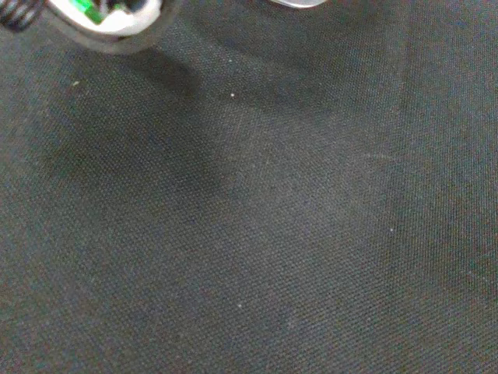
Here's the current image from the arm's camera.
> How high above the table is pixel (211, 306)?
It's 0.0 cm up.
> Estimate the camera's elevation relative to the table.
It's 10.1 cm up.
